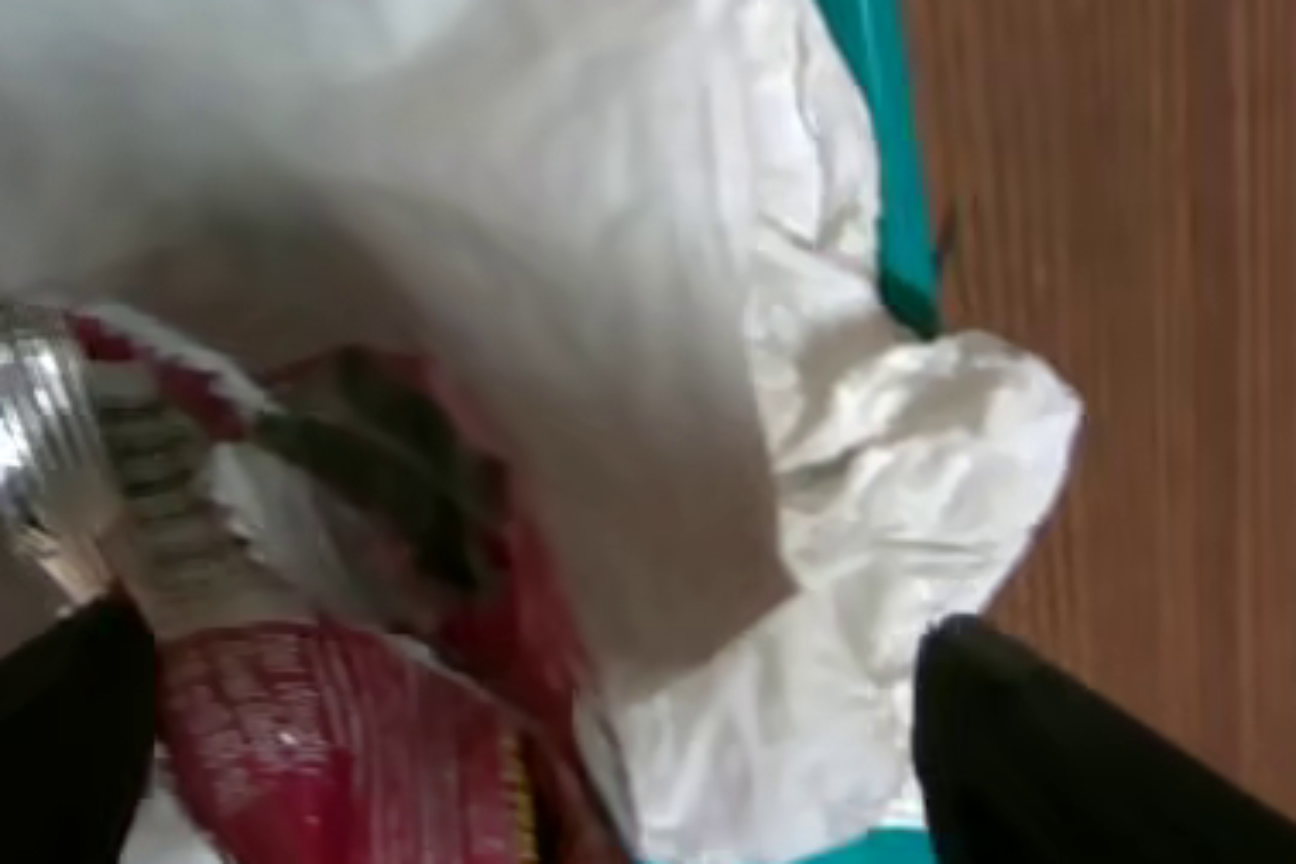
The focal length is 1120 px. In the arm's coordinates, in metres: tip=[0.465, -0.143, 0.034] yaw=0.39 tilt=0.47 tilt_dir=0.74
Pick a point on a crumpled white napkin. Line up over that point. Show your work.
Crumpled white napkin: at (300, 25)
Spot straight below the gripper: (525, 652)
Gap right in the image ~ -0.012 m
Gap up in the image ~ 0.052 m
Image right, in the arm's axes = (cos(yaw), sin(yaw)) = (cos(0.39), sin(0.39)) = (0.925, 0.380)
Image up, in the arm's axes = (-sin(yaw), cos(yaw)) = (-0.380, 0.925)
Move = gap right * image right + gap up * image up = -0.012 * (0.925, 0.380) + 0.052 * (-0.380, 0.925) = (-0.031, 0.044) m
Target = tip + move = (0.465, -0.143) + (-0.031, 0.044) = (0.434, -0.099) m
Distance to move = sqrt((-0.031)**2 + 0.044**2) = 0.054 m
Lined up already (within 0.02 m)? 0.054 >= 0.02, so no
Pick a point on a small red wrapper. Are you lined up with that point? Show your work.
Small red wrapper: at (313, 673)
Spot straight below the gripper: (525, 652)
Gap right in the image ~ -0.017 m
Gap up in the image ~ -0.001 m
Image right, in the arm's axes = (cos(yaw), sin(yaw)) = (cos(0.39), sin(0.39)) = (0.925, 0.380)
Image up, in the arm's axes = (-sin(yaw), cos(yaw)) = (-0.380, 0.925)
Move = gap right * image right + gap up * image up = -0.017 * (0.925, 0.380) + (-0.001) * (-0.380, 0.925) = (-0.015, -0.007) m
Target = tip + move = (0.465, -0.143) + (-0.015, -0.007) = (0.450, -0.150) m
Distance to move = sqrt((-0.015)**2 + (-0.007)**2) = 0.017 m
Lined up (within 0.02 m)? 0.017 < 0.02, so yes
